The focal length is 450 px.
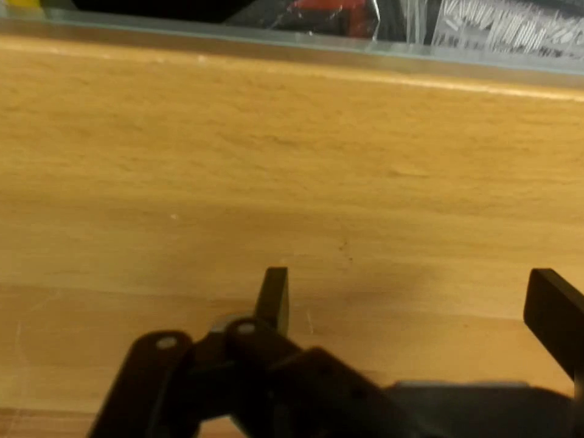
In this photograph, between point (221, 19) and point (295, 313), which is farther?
point (221, 19)

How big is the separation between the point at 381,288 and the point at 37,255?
0.161 m

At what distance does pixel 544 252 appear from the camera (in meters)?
0.197

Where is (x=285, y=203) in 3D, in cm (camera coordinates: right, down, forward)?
(-0.3, -0.7, 19.3)

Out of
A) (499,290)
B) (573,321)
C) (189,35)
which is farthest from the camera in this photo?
(499,290)

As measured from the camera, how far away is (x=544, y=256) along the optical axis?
0.651ft

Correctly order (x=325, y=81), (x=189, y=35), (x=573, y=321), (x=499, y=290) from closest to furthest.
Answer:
(x=573, y=321), (x=325, y=81), (x=189, y=35), (x=499, y=290)

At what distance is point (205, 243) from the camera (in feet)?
0.677

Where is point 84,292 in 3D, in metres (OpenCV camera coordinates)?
(-0.100, 0.036, 0.225)

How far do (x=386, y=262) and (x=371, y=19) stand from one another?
0.472 ft

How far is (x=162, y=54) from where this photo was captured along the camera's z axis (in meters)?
0.167

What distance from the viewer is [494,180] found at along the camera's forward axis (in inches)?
7.12

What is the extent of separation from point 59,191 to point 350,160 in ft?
0.405

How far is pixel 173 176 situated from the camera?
0.190 m

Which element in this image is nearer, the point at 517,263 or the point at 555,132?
the point at 555,132

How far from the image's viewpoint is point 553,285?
13.6 centimetres

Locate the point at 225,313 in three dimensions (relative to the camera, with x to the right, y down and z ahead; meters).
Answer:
(-0.033, 0.048, 0.228)

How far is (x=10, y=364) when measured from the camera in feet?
0.839

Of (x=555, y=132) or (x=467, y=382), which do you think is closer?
(x=555, y=132)

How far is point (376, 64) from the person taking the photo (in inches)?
6.84

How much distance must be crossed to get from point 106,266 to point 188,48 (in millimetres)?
109

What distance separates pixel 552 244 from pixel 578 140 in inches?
1.98

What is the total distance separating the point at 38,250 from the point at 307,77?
0.147 metres
